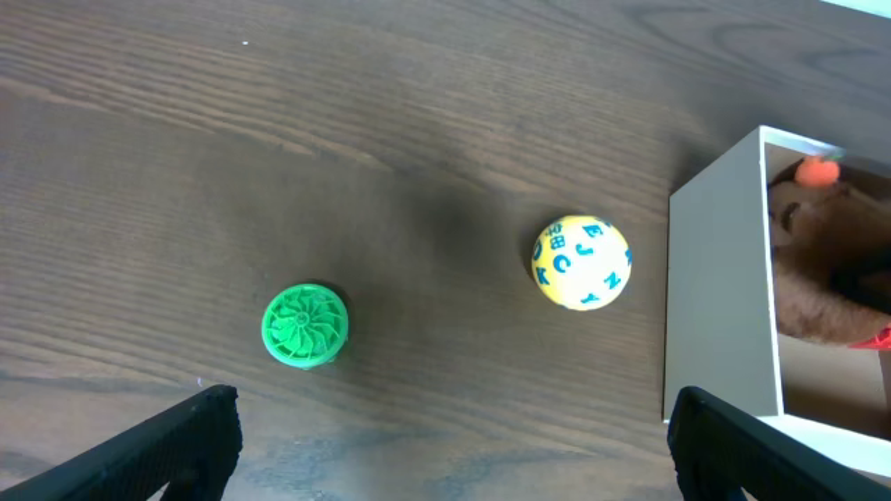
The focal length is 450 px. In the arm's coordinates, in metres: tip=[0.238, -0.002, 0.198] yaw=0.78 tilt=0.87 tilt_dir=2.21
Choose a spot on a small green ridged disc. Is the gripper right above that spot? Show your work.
Small green ridged disc: pixel (304, 329)
Going straight down, the gripper lands at: (392, 429)
Error right in the image: about -0.058 m
Error up in the image: about 0.056 m
Image right, in the arm's axes = (cos(yaw), sin(yaw)) = (cos(0.78), sin(0.78)) = (0.711, 0.703)
Image up, in the arm's axes = (-sin(yaw), cos(yaw)) = (-0.703, 0.711)
Move = error right * image right + error up * image up = -0.058 * (0.711, 0.703) + 0.056 * (-0.703, 0.711) = (-0.081, -0.001) m
Goal = tip + move = (0.238, -0.002) + (-0.081, -0.001) = (0.157, -0.003) m
Length of the move = sqrt((-0.081)^2 + (-0.001)^2) = 0.081 m
Lined up (within 0.02 m)? 0.081 >= 0.02, so no
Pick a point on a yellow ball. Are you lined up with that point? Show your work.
Yellow ball: pixel (579, 251)
Going straight down, the gripper lands at: (392, 429)
Error right in the image: about 0.108 m
Error up in the image: about 0.105 m
Image right, in the arm's axes = (cos(yaw), sin(yaw)) = (cos(0.78), sin(0.78)) = (0.711, 0.703)
Image up, in the arm's axes = (-sin(yaw), cos(yaw)) = (-0.703, 0.711)
Move = error right * image right + error up * image up = 0.108 * (0.711, 0.703) + 0.105 * (-0.703, 0.711) = (0.003, 0.151) m
Goal = tip + move = (0.238, -0.002) + (0.003, 0.151) = (0.241, 0.149) m
Length of the move = sqrt(0.003^2 + 0.151^2) = 0.151 m
Lined up (within 0.02 m)? 0.151 >= 0.02, so no
